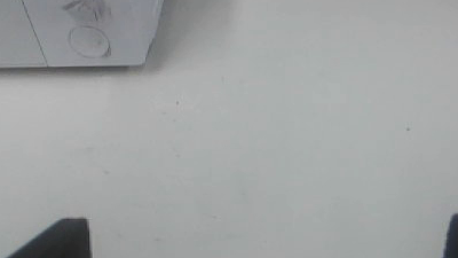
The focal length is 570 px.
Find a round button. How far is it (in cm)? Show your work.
Position in the image: (89, 41)
Opposite edges: (69, 42), (108, 42)
Size in pixels = 108 − 69 = 39 px
Actual size ≈ 3.5 cm
Distance from the camera = focal length × actual size ÷ size in pixels = 570 × 3.5 ÷ 39 = 51.2 cm
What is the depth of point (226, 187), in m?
0.457
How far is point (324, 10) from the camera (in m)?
0.620
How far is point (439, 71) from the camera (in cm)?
54.8
